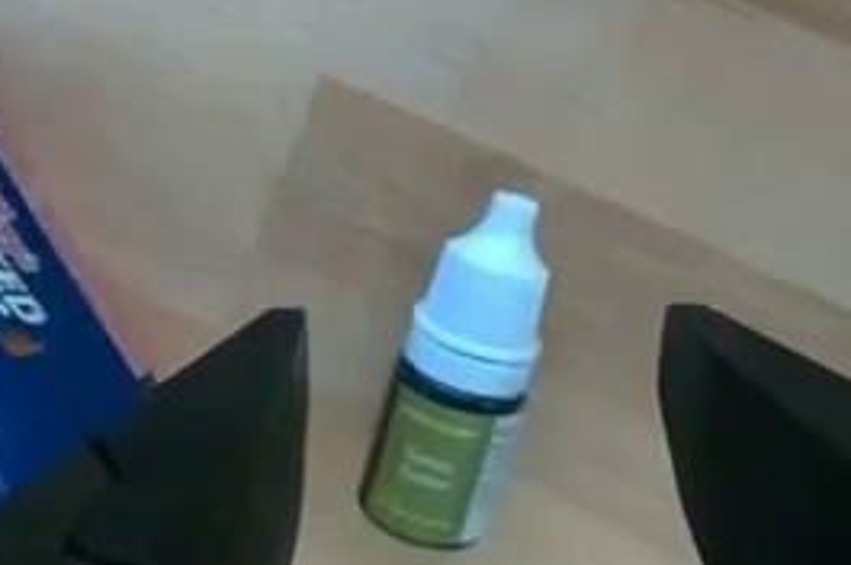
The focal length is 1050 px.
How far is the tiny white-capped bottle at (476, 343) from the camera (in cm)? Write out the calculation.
Actual size ~ 4.8 cm
Opposite edges: (417, 540), (521, 196)
Size in the image = sqrt((521 - 417)**2 + (540 - 196)**2) = 359 px
Depth = focal length * actual size / size in the image = 1050 * 4.8 / 359 = 14.0 cm
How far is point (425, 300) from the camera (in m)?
0.14
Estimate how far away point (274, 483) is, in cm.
8.8
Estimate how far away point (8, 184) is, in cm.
15.2
